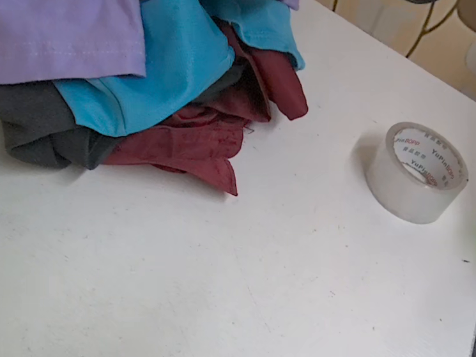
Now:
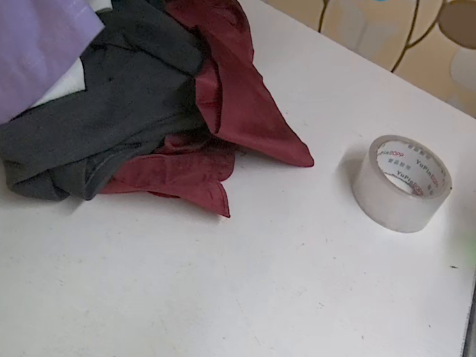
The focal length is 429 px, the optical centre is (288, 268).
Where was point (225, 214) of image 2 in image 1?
[233, 192]
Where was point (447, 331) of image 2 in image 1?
[458, 326]
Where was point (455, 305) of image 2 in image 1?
[466, 300]
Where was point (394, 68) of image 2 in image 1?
[409, 54]
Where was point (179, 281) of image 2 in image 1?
[188, 262]
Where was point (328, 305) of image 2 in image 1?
[339, 294]
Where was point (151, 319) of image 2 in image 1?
[159, 299]
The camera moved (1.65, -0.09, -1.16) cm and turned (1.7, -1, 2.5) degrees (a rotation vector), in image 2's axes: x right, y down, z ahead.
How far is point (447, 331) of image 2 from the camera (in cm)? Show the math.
Same point in image 1: (458, 326)
Lens distortion: small
Without the rotation = (458, 326) rotated by (-1.7, 1, -2.5) degrees = (470, 332)
Disparity in x = 470 - 447 = 23 px
Pixels from centre = 470 - 288 = 182 px
Depth = (focal length * move right - pixels from centre * move ahead) / disparity = (429 * 1.65 - 182 * (-1.16)) / 23 = (707.85 - (-211.12)) / 23 = 918.97 / 23 = 40.0 cm
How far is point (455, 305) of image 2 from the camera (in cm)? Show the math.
Same point in image 1: (466, 300)
Lens distortion: small
Without the rotation = (466, 300) rotated by (-1.7, 1, -2.5) degrees = (477, 305)
Disparity in x = 477 - 455 = 22 px
Pixels from centre = 477 - 288 = 189 px
Depth = (focal length * move right - pixels from centre * move ahead) / disparity = (429 * 1.65 - 189 * (-1.16)) / 22 = (707.85 - (-219.24)) / 22 = 927.09 / 22 = 42.1 cm
